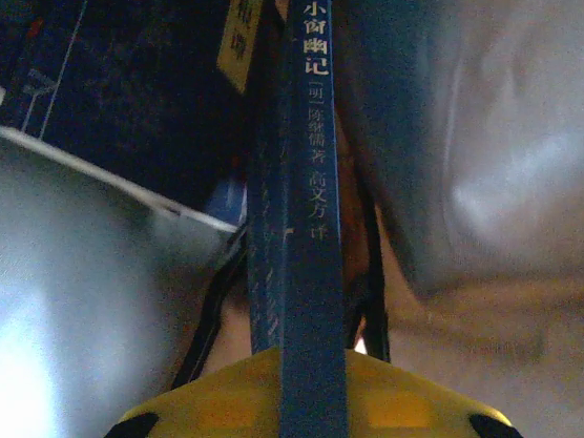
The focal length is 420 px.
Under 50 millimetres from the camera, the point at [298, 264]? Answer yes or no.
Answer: No.
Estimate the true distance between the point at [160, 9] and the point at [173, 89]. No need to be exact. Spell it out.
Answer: Thirty-two millimetres.
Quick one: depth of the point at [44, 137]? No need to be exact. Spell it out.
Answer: One hundred thirty-one millimetres.
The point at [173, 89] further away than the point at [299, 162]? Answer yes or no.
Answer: Yes.
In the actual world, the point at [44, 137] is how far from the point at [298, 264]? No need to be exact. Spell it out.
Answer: One hundred four millimetres.
